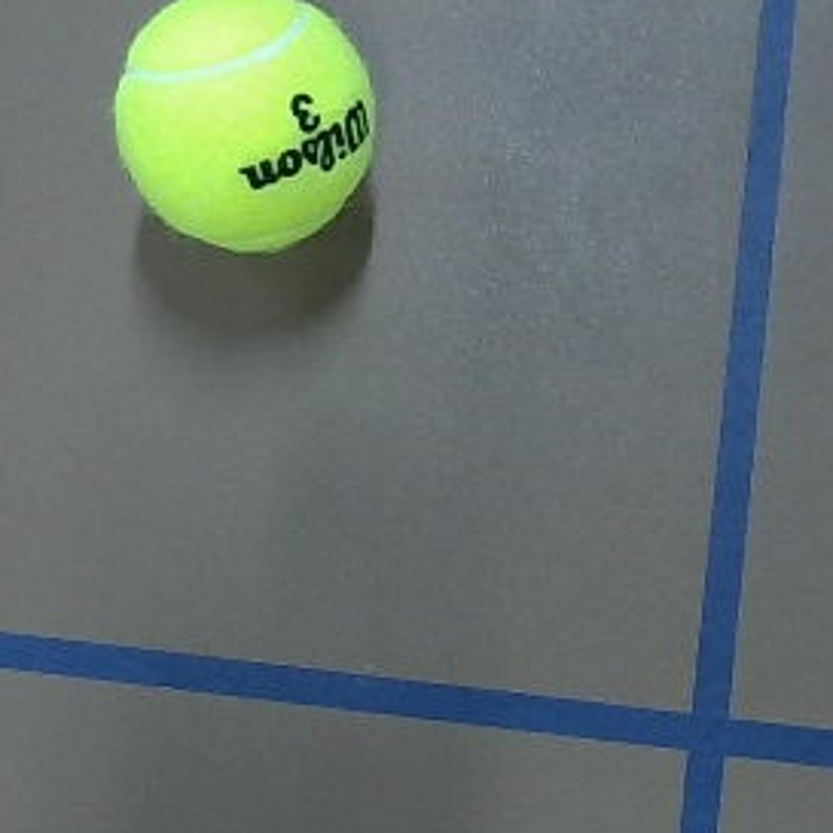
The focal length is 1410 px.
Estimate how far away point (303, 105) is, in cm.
35.5
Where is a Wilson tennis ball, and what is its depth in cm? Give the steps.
Location: (248, 117)
Edge pixels: (114, 119), (376, 119)
Apparent span = 376 - 114 = 262 px
Actual span ~ 6.8 cm
Depth = focal length * actual span / apparent span = 1410 * 6.8 / 262 = 36.6 cm
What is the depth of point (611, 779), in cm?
38.2
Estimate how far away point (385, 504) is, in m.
0.398
